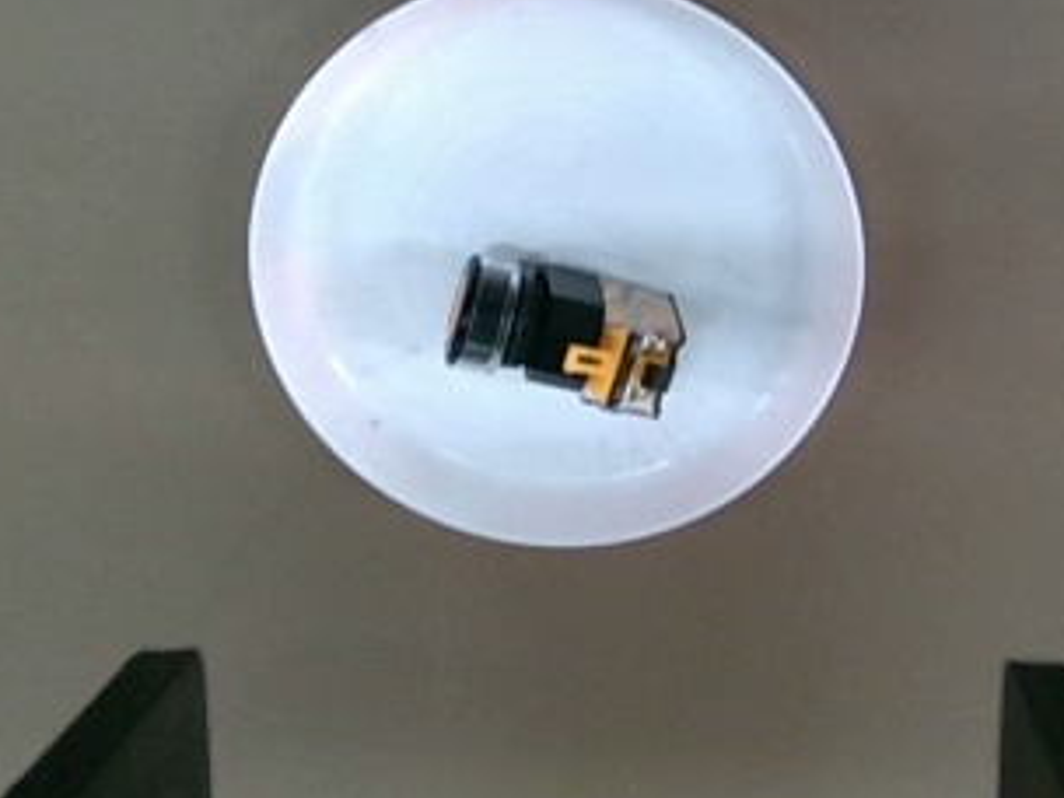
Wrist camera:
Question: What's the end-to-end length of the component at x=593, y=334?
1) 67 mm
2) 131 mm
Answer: 1

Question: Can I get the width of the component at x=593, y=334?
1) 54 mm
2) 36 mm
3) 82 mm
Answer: 2

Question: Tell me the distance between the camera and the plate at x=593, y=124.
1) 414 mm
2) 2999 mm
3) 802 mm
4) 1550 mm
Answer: 1

